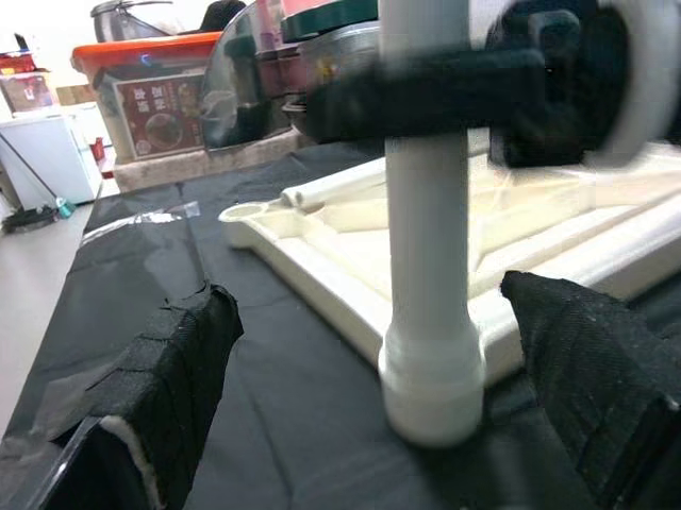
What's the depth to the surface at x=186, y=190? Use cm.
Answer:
76.9 centimetres.
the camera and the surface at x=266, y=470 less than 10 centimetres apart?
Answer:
Nope.
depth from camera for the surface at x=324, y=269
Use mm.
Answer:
345 millimetres.
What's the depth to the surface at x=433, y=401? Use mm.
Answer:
203 millimetres.
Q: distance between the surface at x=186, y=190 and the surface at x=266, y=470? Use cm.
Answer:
63.4 centimetres.
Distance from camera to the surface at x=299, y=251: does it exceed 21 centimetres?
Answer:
Yep.
